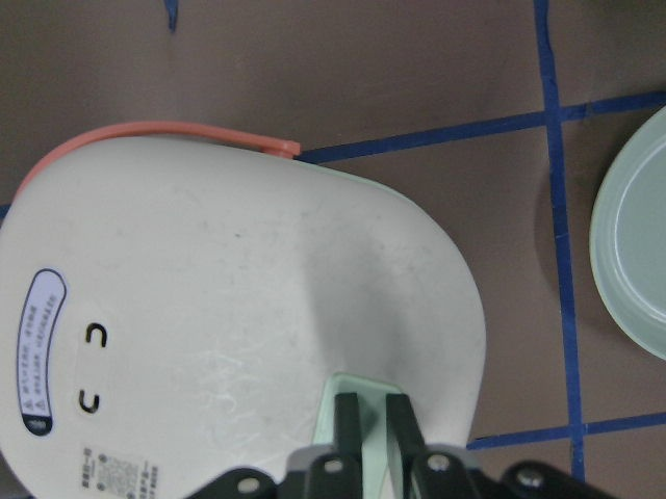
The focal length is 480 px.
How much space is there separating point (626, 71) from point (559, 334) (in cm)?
19.1

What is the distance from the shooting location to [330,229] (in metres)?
0.17

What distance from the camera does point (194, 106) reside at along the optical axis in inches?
13.43

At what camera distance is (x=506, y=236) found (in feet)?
1.14

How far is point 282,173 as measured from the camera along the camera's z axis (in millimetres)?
171

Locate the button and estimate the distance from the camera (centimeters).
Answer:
(335, 390), 16.6 centimeters

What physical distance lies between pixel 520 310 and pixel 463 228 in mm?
76

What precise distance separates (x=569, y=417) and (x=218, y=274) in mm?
322

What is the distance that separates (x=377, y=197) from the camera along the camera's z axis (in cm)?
17.2

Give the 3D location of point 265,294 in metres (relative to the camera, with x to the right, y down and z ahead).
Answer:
(-0.026, 0.017, 0.168)

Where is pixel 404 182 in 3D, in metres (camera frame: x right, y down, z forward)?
(0.047, -0.046, 0.345)

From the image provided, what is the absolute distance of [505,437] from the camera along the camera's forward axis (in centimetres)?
37.4

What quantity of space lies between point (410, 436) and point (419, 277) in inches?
2.32

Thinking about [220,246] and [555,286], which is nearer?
[220,246]

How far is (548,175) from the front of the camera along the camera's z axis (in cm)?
34.0

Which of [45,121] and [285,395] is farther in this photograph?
[45,121]

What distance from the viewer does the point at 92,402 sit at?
6.93 inches
